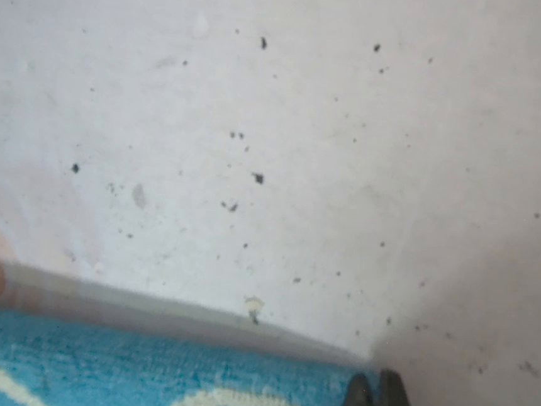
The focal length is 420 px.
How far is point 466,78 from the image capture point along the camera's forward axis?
0.259 ft

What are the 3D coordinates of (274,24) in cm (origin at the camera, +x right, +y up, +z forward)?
(0.1, 3.8, 9.6)

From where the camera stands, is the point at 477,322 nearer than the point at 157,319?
Yes

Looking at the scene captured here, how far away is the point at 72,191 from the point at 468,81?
0.106 meters

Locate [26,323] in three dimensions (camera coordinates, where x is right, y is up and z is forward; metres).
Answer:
(-0.064, -0.029, 0.142)

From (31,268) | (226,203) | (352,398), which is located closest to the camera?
(352,398)

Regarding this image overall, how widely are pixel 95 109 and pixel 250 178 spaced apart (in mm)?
46

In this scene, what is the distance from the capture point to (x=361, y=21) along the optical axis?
0.284 ft

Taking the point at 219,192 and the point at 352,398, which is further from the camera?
the point at 219,192

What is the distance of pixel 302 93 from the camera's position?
0.096 metres

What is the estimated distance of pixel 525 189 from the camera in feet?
0.256

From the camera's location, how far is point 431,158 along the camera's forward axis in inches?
3.37

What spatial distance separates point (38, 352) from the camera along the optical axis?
137mm

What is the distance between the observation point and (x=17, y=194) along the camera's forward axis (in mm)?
139

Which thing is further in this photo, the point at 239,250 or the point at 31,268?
the point at 31,268

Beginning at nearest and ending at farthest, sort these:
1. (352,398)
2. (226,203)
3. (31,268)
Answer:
(352,398) < (226,203) < (31,268)

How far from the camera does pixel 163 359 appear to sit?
0.401ft

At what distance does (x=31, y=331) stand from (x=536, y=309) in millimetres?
131

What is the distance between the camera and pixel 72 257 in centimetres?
13.5

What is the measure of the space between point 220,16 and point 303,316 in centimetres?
6.9

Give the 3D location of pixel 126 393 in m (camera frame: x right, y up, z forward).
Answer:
(-0.034, -0.044, 0.126)

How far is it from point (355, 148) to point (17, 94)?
94 millimetres

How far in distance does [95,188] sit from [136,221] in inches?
0.56
